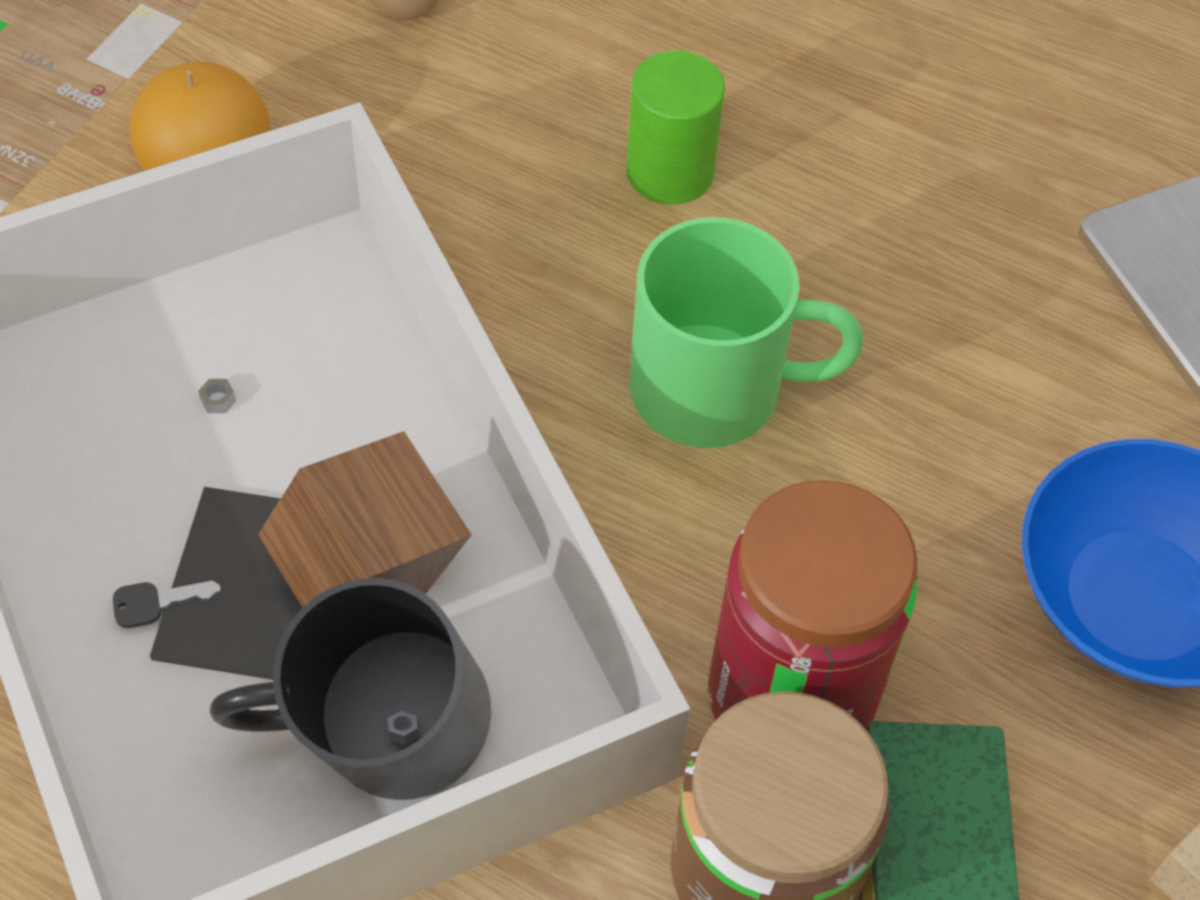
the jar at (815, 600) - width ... 7.7 centimeters
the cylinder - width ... 4.8 centimeters
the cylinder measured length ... 8.4 centimeters
